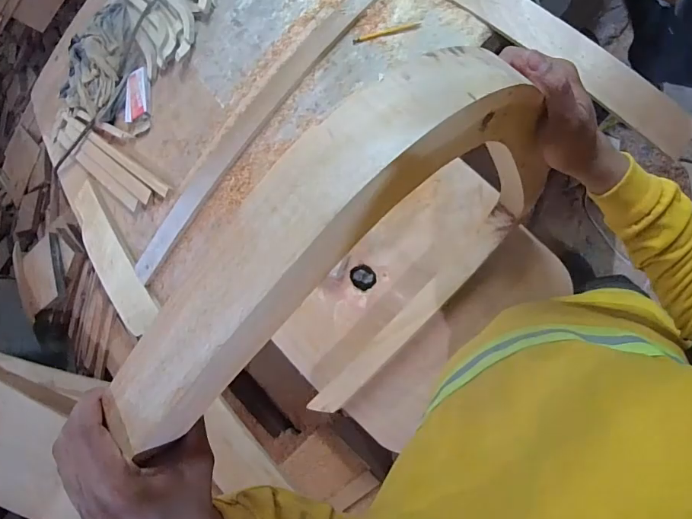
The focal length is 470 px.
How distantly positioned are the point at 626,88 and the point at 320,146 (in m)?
0.65

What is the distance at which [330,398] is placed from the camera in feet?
2.51

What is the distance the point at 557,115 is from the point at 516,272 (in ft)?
1.46

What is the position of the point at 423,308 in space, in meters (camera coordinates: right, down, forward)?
(0.116, 0.075, 0.707)

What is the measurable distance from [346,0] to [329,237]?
78.7cm

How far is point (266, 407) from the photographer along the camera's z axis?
146.6 centimetres

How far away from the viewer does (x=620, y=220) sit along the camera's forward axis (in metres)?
0.34

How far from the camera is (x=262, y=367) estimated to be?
5.076ft

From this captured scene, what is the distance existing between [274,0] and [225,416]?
868 mm

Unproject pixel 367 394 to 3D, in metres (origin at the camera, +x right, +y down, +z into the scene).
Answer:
(0.031, 0.235, 0.794)

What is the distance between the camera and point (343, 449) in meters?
1.10

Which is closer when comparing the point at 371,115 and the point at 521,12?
the point at 371,115

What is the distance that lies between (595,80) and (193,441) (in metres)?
0.74

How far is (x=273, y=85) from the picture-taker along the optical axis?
2.933ft

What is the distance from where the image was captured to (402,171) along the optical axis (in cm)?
21.4

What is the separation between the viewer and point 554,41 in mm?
664

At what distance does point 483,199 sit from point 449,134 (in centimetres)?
52.6

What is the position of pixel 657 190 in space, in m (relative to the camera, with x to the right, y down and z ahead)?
(0.253, -0.051, 0.320)

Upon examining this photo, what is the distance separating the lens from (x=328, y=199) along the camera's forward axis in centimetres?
20.4
